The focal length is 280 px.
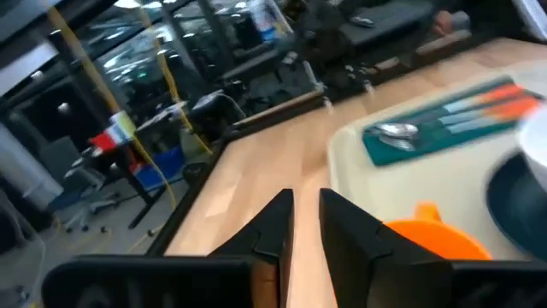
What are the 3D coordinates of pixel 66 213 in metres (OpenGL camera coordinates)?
(-3.043, -0.823, -3.972)

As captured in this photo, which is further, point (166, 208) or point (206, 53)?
point (206, 53)

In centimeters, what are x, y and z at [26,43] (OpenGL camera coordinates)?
(-295.7, 134.1, -324.6)

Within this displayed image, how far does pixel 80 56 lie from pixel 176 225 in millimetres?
3885

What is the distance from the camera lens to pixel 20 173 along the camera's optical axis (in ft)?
11.848

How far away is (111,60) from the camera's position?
351.1 centimetres

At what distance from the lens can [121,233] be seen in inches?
112.42

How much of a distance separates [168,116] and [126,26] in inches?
73.90

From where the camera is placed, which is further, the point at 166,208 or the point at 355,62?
the point at 166,208

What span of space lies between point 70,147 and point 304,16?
3936mm

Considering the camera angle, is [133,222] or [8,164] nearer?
[133,222]

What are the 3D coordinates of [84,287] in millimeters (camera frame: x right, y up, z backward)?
(-26, -18, -37)

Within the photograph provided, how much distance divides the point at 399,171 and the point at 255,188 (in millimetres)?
255

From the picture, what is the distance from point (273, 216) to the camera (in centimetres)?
8.1

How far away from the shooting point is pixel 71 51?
3362 mm

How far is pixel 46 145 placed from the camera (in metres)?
3.491

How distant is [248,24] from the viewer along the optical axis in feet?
4.501

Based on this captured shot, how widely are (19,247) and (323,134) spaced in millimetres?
5169

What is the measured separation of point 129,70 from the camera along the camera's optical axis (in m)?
3.572

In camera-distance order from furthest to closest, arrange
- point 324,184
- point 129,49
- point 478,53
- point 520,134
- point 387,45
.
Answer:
point 129,49 > point 387,45 > point 478,53 > point 324,184 > point 520,134

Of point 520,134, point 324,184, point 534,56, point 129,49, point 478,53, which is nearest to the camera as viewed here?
point 520,134

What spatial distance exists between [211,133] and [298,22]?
10.139ft

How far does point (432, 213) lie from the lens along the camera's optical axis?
0.210 m
